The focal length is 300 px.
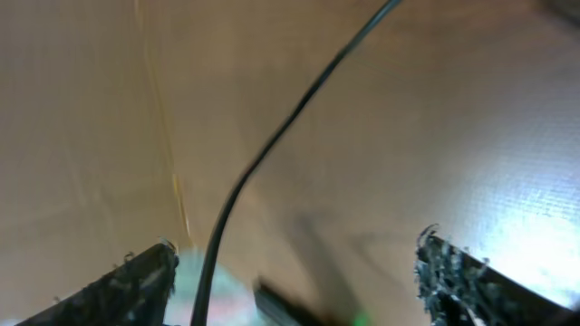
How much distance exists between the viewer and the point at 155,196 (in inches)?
30.51

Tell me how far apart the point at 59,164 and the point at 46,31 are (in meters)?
0.27

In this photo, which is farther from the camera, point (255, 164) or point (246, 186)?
point (246, 186)

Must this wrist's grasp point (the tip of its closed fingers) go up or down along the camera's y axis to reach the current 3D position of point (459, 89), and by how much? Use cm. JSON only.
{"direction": "up", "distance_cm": 9.0}

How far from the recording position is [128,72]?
692 millimetres

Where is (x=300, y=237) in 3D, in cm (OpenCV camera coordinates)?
(1.9, 11.1, 42.9)

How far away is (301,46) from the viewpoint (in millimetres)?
332

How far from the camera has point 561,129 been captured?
0.18 meters

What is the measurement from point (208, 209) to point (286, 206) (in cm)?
29.8

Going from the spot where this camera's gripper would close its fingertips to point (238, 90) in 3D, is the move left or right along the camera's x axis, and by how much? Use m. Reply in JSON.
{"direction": "left", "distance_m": 0.075}

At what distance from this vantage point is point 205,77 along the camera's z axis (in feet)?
1.72

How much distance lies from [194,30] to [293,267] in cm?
43.3

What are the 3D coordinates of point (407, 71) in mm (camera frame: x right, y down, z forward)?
(102, -76, 249)

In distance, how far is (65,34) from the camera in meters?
0.61

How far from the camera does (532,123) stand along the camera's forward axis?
19.5 cm

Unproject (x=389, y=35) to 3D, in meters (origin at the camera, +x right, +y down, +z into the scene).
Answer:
(0.088, -0.109, 0.253)

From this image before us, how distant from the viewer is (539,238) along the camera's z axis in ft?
0.68

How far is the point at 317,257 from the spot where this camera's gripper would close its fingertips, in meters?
0.33

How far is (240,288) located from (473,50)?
2.037 feet

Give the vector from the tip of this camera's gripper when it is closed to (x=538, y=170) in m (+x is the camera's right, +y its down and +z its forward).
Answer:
(0.172, -0.029, 0.104)

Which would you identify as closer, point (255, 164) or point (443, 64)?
point (443, 64)

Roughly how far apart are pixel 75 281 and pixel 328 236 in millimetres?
660

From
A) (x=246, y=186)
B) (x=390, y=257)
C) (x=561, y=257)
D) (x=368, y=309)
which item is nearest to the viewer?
(x=561, y=257)

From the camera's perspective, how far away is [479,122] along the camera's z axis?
218 millimetres

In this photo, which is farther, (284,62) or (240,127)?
(240,127)

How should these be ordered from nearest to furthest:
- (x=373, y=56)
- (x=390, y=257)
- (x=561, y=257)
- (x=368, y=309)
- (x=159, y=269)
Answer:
(x=159, y=269) < (x=561, y=257) < (x=373, y=56) < (x=390, y=257) < (x=368, y=309)

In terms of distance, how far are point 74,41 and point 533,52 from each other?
0.77m
